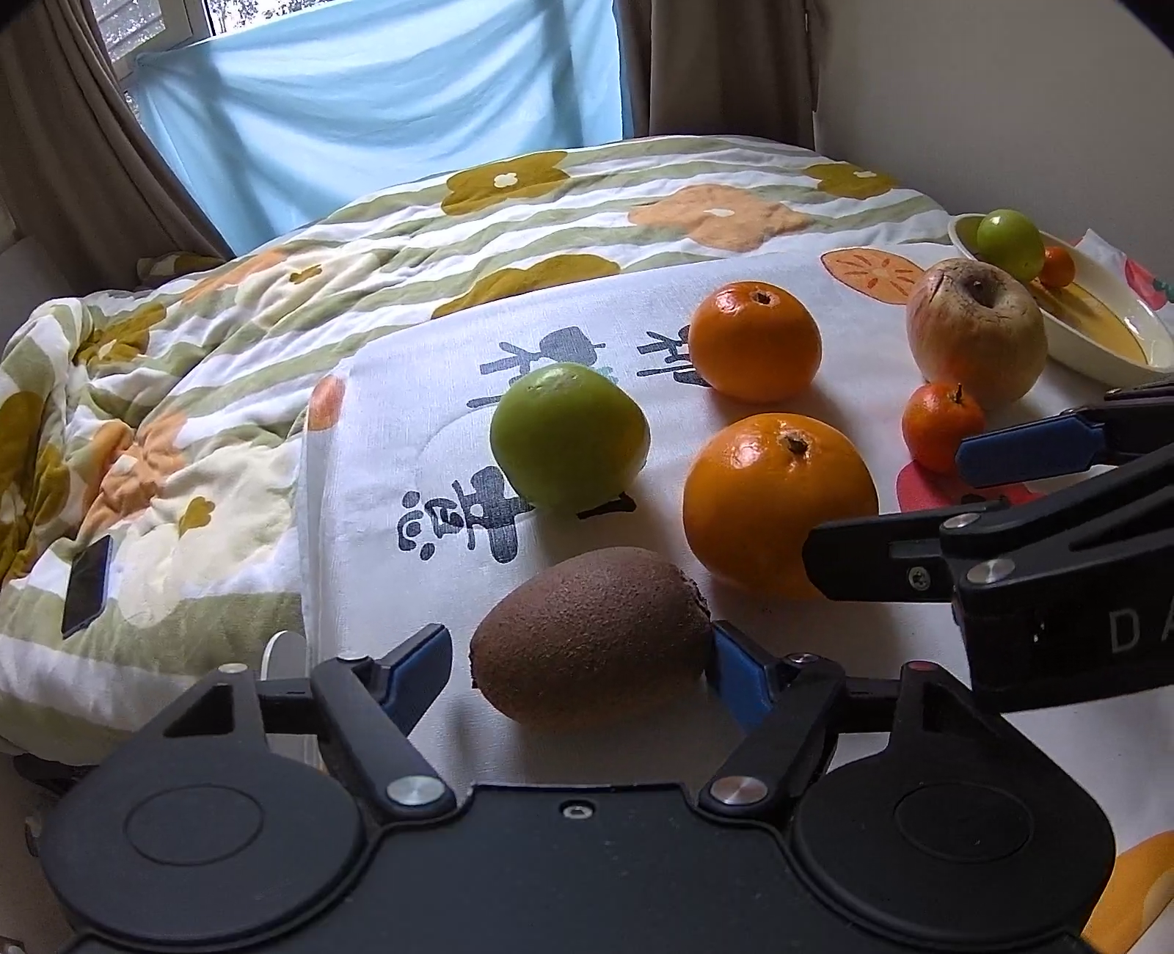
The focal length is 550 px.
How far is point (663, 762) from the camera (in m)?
0.140
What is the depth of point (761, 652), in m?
0.109
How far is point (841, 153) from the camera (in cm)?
112.7
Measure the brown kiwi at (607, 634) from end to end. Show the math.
Physical size ≈ 6.2 cm
Edge pixels: (473, 679), (704, 602)
Size in pixels = √((704 - 473)² + (679 - 602)²) = 243 px
